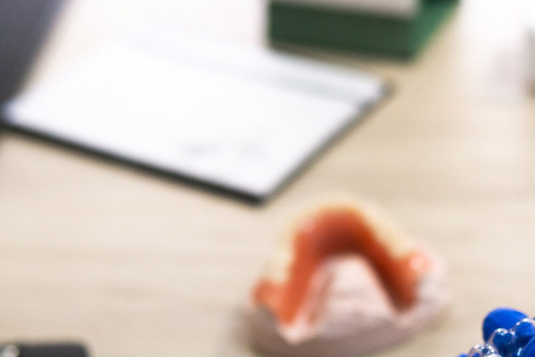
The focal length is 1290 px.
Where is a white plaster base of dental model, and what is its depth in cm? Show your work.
Pixel: (350, 312)
Endpoints: (252, 337), (448, 290)
Size in pixels = √((448 − 252)² + (337 − 290)²) = 202 px
Actual size ≈ 6.7 cm
Depth = focal length × actual size / size in pixels = 1290 × 6.7 / 202 = 42.8 cm
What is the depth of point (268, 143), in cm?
53.8
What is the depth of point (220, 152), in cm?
53.4
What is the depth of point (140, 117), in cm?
55.6
